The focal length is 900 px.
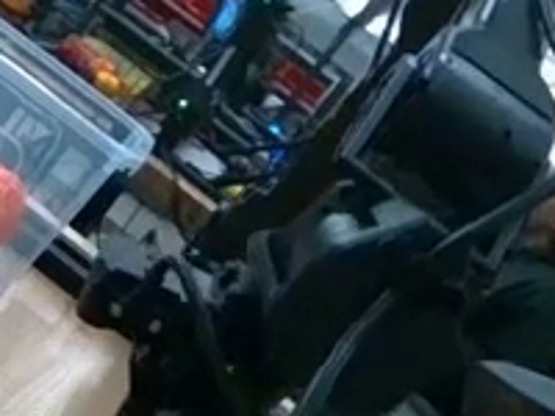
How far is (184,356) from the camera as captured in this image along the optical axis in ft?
1.312

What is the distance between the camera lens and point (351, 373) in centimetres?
34.1

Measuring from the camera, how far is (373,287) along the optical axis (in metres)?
0.337

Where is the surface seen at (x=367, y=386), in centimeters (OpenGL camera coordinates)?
(3.2, -6.7, -34.6)

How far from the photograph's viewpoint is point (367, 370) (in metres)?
0.344

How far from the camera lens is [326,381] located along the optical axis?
1.074 ft

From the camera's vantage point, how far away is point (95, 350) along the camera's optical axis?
0.693m

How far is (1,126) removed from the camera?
57.0 centimetres

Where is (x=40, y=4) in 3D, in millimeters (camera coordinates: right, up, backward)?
(-1279, 1106, -4757)

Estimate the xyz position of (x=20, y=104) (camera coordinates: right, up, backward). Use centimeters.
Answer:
(-16.6, 6.8, -56.6)

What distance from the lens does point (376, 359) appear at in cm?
34.4

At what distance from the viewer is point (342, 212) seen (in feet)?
1.245
